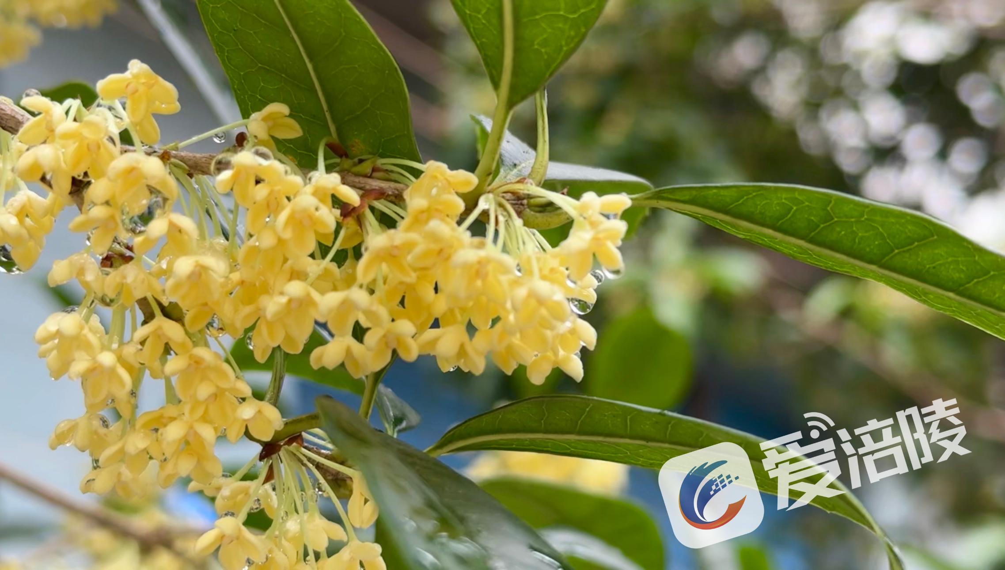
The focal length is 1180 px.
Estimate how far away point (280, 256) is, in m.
0.146
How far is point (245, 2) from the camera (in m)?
0.166
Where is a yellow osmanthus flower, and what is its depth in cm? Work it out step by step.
Location: (142, 97)
Edges: (118, 74), (160, 138)
Apparent span = √((160 - 118)² + (138 - 74)²) = 77 px
True span ≈ 1.0 cm
Distance = focal length × true span / apparent span = 1180 × 1.0 / 77 = 15.3 cm
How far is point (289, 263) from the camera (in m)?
0.147
